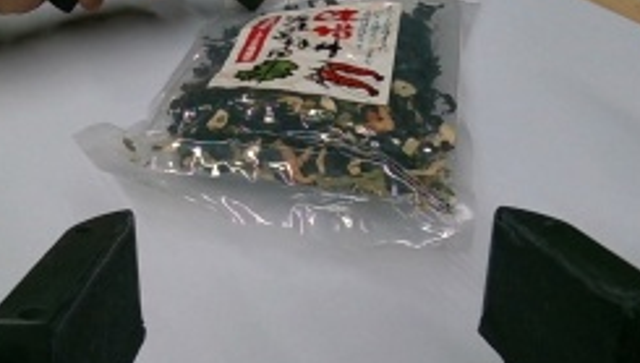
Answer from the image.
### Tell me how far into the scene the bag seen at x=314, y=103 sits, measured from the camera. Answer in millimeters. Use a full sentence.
The distance between the lens and the bag seen at x=314, y=103 is 304 mm.

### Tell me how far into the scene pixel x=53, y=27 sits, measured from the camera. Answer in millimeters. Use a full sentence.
The distance between the lens and pixel x=53, y=27 is 413 mm.

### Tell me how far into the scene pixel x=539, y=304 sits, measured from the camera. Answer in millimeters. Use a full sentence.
The distance between the lens and pixel x=539, y=304 is 87 mm.

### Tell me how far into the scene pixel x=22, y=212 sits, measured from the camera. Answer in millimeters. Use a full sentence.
The distance between the lens and pixel x=22, y=212 is 281 mm.

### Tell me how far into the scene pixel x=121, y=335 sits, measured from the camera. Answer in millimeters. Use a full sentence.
The distance between the lens and pixel x=121, y=335 is 84 mm.

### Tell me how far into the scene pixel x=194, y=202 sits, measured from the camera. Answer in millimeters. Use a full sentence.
The distance between the lens and pixel x=194, y=202 is 288 mm.

